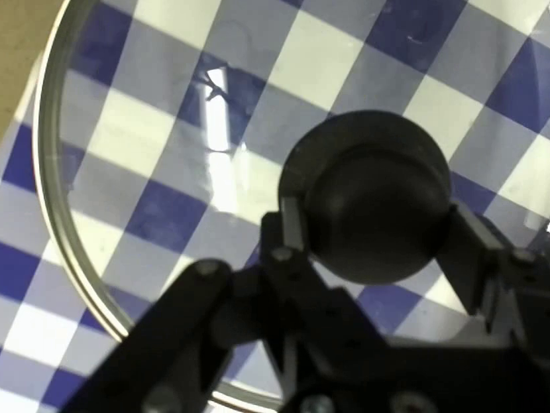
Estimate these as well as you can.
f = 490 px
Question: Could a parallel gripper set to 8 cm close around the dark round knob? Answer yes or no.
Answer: yes

